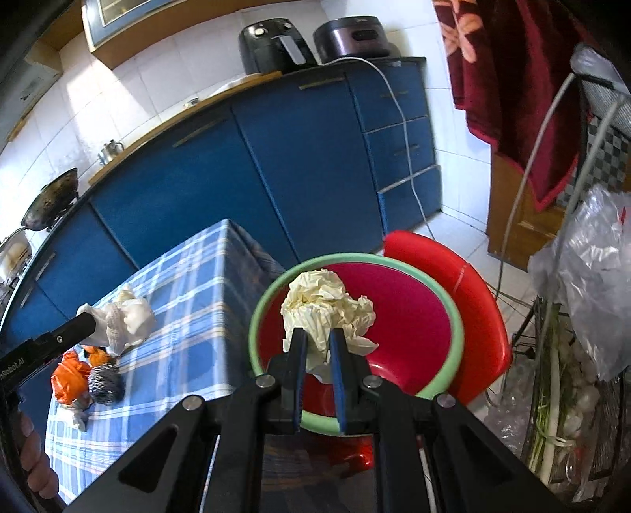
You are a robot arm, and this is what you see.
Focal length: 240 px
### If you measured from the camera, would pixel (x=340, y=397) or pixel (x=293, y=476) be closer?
pixel (x=340, y=397)

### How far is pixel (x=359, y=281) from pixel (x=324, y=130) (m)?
0.545

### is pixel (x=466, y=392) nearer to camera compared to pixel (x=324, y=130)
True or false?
true

